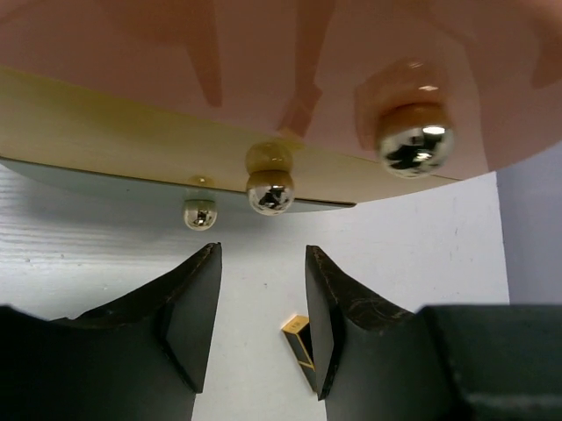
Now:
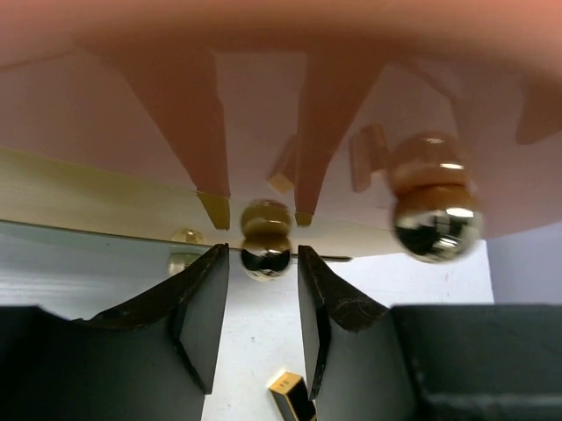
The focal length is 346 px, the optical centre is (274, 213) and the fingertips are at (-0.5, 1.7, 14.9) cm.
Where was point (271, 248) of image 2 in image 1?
[275, 184]
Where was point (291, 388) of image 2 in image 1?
[302, 327]
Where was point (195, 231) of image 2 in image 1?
[206, 178]
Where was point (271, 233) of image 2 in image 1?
[274, 170]
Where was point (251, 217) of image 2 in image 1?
[254, 157]
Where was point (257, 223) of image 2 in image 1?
[260, 161]
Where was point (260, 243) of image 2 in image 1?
[264, 179]
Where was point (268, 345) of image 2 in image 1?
[280, 290]
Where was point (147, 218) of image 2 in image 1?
[162, 159]
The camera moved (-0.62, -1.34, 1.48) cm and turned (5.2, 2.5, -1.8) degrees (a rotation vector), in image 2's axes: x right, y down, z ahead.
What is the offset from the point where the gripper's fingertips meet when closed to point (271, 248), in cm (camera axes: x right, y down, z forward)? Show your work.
Match in image 1: (275, 184)
Lens distortion: small
Corrected for the turn = (275, 184) rotated by (-5.2, -2.5, 1.8) degrees = (260, 215)
Shift in y = 215 - 248 = -33 px
Pixels from centre = 215 - 213 = 2 px
Depth = (focal length * move down - pixels from centre * move ahead) / shift = (346 * (-1.34) - 2 * 1.48) / (-33) = (-463.64 - 2.96) / (-33) = -466.6 / (-33) = 14.1 cm
Right of the camera = (x - centre x) * depth / focal length = (271 - 274) * 14.1 / 346 = -0.1 cm
Down from the camera = (y - centre y) * depth / focal length = (248 - 213) * 14.1 / 346 = 1.4 cm
Offset = (right, down, depth) - fingertips = (-0.1, 1.4, 14.1) - (-0.5, 1.7, 14.9) = (0.4, -0.3, -0.8) cm
Between the fingers? yes
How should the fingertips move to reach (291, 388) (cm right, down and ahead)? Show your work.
Match in image 1: (302, 327)
Lens distortion: small
Corrected for the turn = (302, 327) rotated by (-5.2, -2.5, 1.8) degrees = (283, 363)
Shift in y = 363 - 388 = -25 px
Pixels from centre = 363 - 213 = 150 px
Depth = (focal length * move down - pixels from centre * move ahead) / shift = (346 * (-1.34) - 150 * 1.48) / (-25) = (-463.64 - 222) / (-25) = -685.64 / (-25) = 27.4 cm
Right of the camera = (x - centre x) * depth / focal length = (291 - 274) * 27.4 / 346 = 1.3 cm
Down from the camera = (y - centre y) * depth / focal length = (388 - 213) * 27.4 / 346 = 13.9 cm
Offset = (right, down, depth) - fingertips = (1.3, 13.9, 27.4) - (-0.5, 1.7, 14.9) = (1.8, 12.2, 12.5) cm
Between the fingers? no
